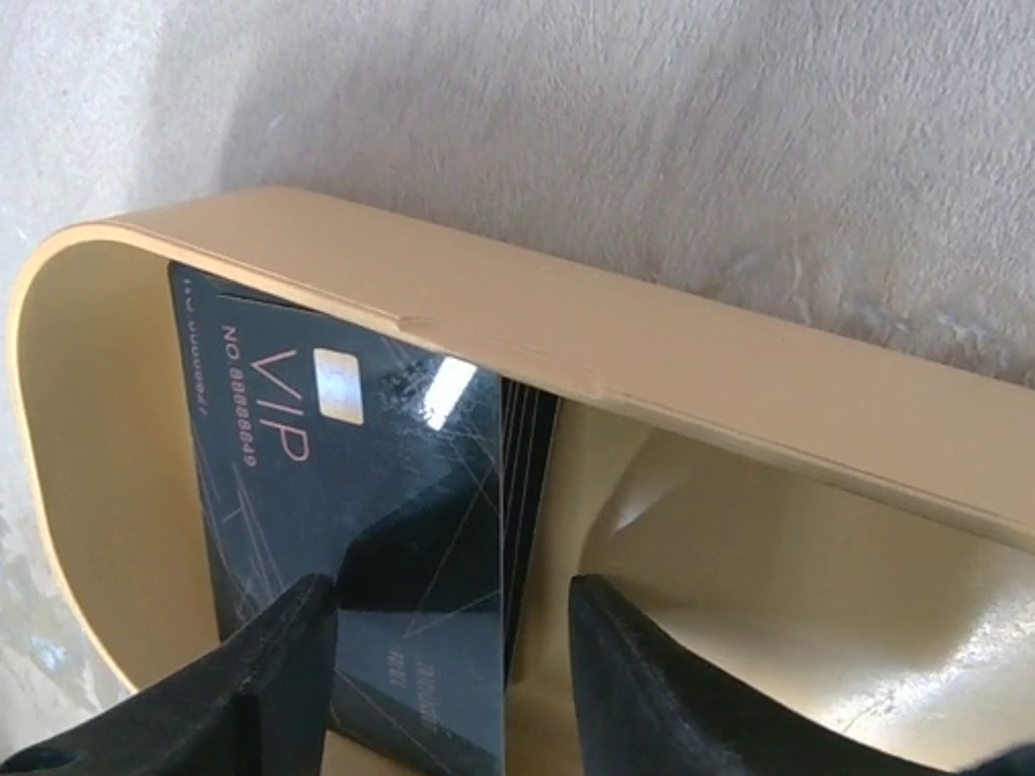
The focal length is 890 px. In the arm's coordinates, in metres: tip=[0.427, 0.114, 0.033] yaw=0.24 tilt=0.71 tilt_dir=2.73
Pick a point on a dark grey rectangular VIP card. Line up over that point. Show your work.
Dark grey rectangular VIP card: pixel (369, 442)
Spot straight below the gripper: (451, 593)
Gap right in the picture ≈ -0.008 m
Gap up in the picture ≈ 0.030 m
Picture right, in the arm's axes = (cos(yaw), sin(yaw)) = (cos(0.24), sin(0.24)) = (0.971, 0.238)
Picture up, in the arm's axes = (-sin(yaw), cos(yaw)) = (-0.238, 0.971)
Move = gap right × picture right + gap up × picture up = -0.008 × (0.971, 0.238) + 0.030 × (-0.238, 0.971) = (-0.015, 0.027) m
Goal = tip + move = (0.427, 0.114) + (-0.015, 0.027) = (0.412, 0.141) m
Length of the move = √((-0.015)² + 0.027²) = 0.031 m
Lined up before moving (within 0.02 m)? 0.031 ≥ 0.02, so no
